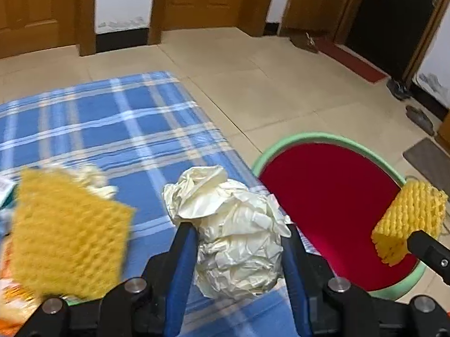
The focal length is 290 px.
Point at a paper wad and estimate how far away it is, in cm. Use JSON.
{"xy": [235, 241], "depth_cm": 10.4}
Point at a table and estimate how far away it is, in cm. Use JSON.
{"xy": [132, 128], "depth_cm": 30.9}
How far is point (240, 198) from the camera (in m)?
0.111
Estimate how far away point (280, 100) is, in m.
1.543
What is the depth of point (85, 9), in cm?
129.5
